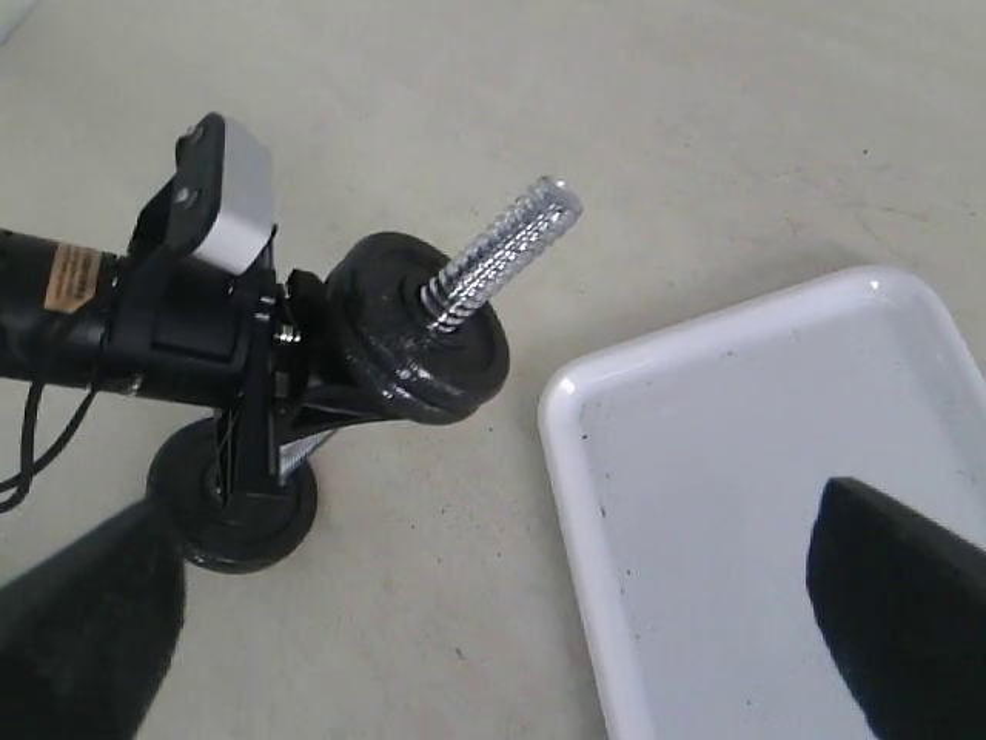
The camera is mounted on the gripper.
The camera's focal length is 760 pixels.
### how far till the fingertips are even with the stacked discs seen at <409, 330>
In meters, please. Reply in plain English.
The stacked discs seen at <409, 330> lies ahead of the gripper tips, along the gripper axis, by 0.17 meters.

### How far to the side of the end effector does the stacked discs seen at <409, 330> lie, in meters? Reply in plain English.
Compared with the fingertips, the stacked discs seen at <409, 330> sits off to the side by 0.03 meters left.

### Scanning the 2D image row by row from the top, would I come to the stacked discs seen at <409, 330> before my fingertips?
Yes.

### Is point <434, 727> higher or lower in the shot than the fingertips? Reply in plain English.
In the shot, point <434, 727> appears lower than the fingertips.

